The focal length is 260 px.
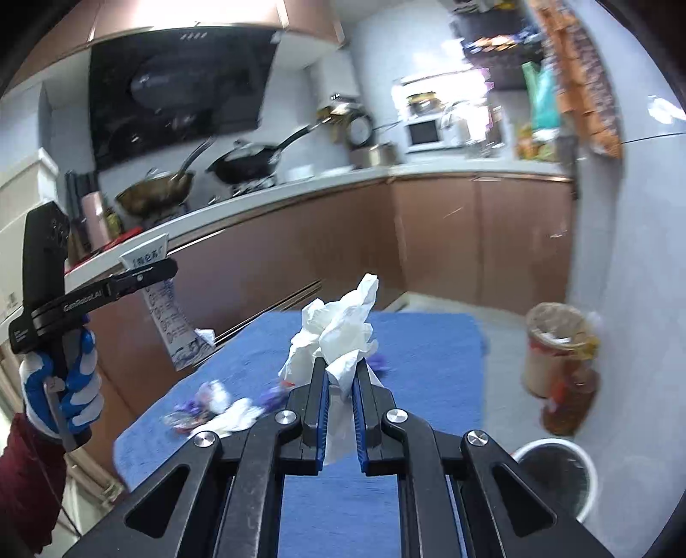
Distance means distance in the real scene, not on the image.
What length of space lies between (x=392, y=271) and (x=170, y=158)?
4.281ft

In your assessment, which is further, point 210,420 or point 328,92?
point 328,92

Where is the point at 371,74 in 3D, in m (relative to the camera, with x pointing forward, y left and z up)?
(1.445, -0.249, 1.698)

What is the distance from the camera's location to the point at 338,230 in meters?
1.06

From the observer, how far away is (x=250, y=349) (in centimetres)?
61.1

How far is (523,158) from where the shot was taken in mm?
1067

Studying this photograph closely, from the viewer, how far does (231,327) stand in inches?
30.99

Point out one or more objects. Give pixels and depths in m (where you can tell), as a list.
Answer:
- tissue scrap (206, 404): 0.413 m
- table (429, 365): 0.445 m
- bag-lined trash bin (558, 344): 0.609 m
- white round bin (553, 472)
- crumpled white tissue (339, 331): 0.133 m

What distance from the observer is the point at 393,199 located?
1.30 meters

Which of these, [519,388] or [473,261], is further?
[473,261]

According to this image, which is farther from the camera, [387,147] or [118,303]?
[387,147]

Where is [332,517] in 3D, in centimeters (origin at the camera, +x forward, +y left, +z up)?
(23.6, 0.8, -26.0)

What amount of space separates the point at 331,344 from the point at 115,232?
1.03m

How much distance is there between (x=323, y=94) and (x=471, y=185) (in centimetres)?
116.9

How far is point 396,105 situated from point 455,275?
4.301ft

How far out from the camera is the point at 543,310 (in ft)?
2.57

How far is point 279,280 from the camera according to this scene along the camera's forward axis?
0.90 metres

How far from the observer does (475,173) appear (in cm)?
95.0
